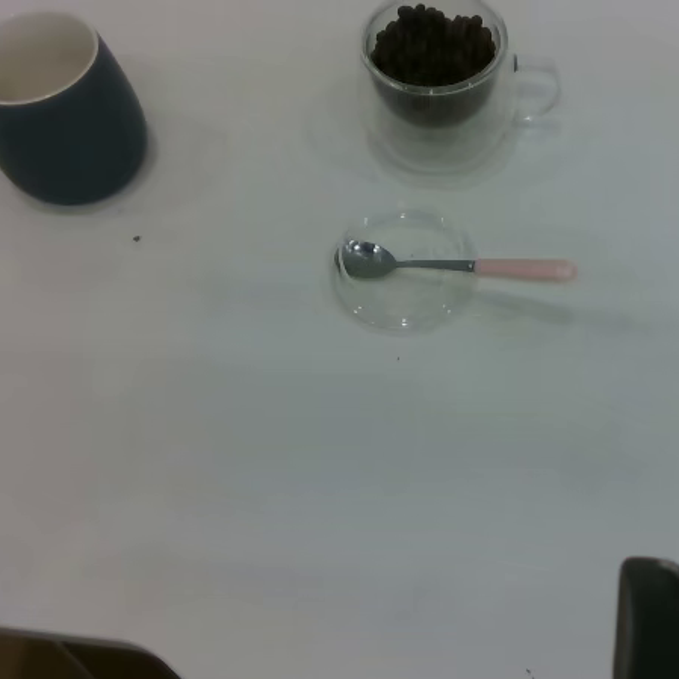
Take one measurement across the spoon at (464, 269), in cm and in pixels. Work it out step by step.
True size ≈ 14.0 cm
Edge pixels: (335, 257), (567, 280)
Size in pixels = √((567 − 335)² + (280 − 257)²) = 233 px
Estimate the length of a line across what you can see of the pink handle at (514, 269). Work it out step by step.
True size ≈ 6.0 cm
Edge pixels: (475, 269), (575, 271)
Size in pixels = √((575 − 475)² + (271 − 269)²) = 100 px
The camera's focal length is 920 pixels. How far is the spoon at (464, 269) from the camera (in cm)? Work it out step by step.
Depth = focal length × true size / size in pixels = 920 × 14.0 / 233 = 55.3 cm
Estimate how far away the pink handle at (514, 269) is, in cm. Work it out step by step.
Depth = focal length × true size / size in pixels = 920 × 6.0 / 100 = 55.2 cm
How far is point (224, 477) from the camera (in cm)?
49.6
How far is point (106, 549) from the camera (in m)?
0.48
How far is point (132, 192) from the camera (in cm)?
58.6
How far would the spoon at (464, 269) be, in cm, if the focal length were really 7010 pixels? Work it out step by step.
Depth = focal length × true size / size in pixels = 7010 × 14.0 / 233 = 421.2 cm
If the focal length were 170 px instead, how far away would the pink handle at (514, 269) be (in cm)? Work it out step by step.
Depth = focal length × true size / size in pixels = 170 × 6.0 / 100 = 10.2 cm
